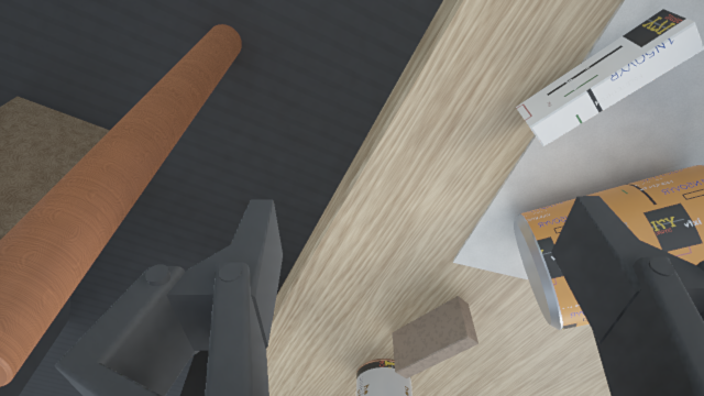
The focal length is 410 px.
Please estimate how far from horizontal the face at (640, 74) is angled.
0°.
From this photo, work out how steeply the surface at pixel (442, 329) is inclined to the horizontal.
90°.
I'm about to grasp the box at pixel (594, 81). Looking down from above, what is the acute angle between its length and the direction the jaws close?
41°.
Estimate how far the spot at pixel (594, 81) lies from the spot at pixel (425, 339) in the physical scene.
22.6 centimetres.
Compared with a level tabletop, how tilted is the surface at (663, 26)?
90°.
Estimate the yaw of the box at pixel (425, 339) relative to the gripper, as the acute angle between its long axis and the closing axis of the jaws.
45°.
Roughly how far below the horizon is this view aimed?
52°.
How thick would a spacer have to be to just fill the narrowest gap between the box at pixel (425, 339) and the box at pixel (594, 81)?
15.6 centimetres.
